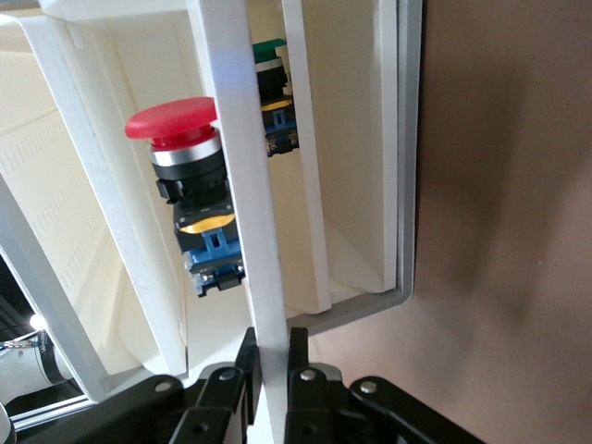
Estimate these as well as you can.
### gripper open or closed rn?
The fingers are nearly closed, with just a narrow gap between them.

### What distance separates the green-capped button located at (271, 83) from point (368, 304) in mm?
about 212 mm

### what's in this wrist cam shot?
A black gripper is at a white plastic bin with dividers that holds a red mushroom-head push button and a green-capped one in separate compartments.

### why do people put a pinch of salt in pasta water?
It seasons the pasta as it cooks.

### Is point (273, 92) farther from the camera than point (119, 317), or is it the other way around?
point (119, 317)

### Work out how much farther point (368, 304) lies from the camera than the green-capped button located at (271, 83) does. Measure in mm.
about 86 mm

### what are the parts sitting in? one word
Bin

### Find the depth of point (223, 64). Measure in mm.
about 100 mm

